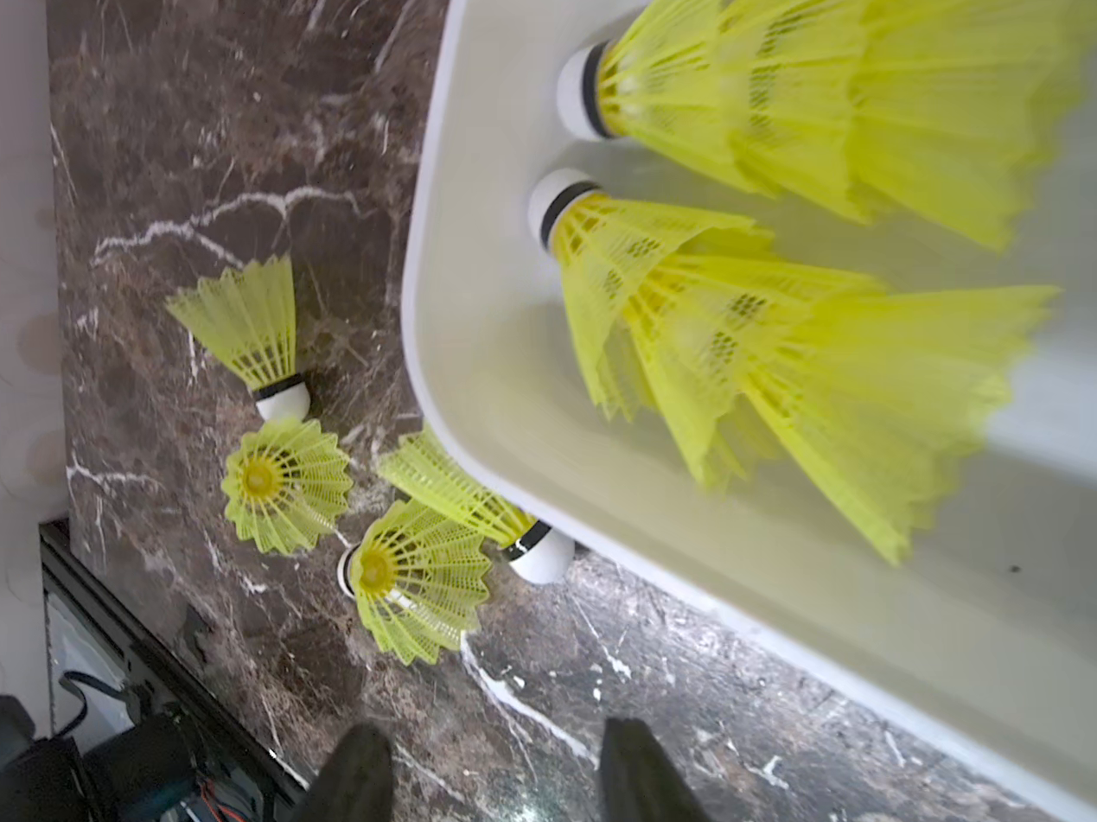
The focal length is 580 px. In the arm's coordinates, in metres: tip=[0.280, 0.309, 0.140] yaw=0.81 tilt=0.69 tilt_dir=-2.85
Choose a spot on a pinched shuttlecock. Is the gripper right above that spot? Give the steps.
Pinched shuttlecock: at (288, 482)
Going straight down, the gripper lands at: (721, 534)
Gap right in the picture ≈ -0.208 m
Gap up in the picture ≈ -0.009 m (measured in the arm's xy plane; from this camera angle, the point appears above the landing spot)
Picture right, in the arm's axes = (cos(yaw), sin(yaw)) = (cos(0.81), sin(0.81)) = (0.689, 0.724)
Picture up, in the arm's axes = (-sin(yaw), cos(yaw)) = (-0.724, 0.689)
Move = gap right × picture right + gap up × picture up = -0.208 × (0.689, 0.724) + (-0.009) × (-0.724, 0.689) = (-0.137, -0.157) m
Target = tip + move = (0.280, 0.309) + (-0.137, -0.157) = (0.143, 0.152) m
Length of the move = √((-0.137)² + (-0.157)²) = 0.208 m
Lined up (within 0.02 m)? 0.208 ≥ 0.02, so no
